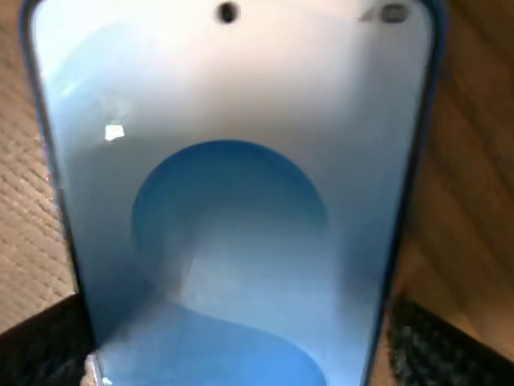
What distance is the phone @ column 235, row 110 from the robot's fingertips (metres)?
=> The gap is 0.055 m.
